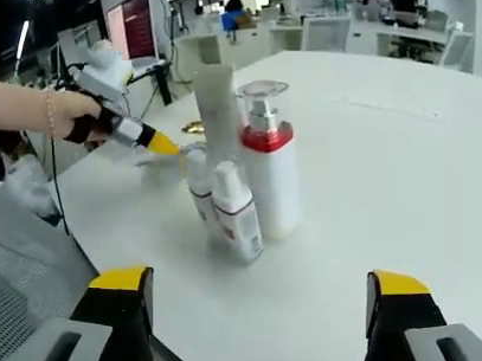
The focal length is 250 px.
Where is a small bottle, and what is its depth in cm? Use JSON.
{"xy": [231, 195], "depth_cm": 19.9}
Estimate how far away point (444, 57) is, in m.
1.337
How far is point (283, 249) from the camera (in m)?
0.257
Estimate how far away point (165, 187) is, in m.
0.382
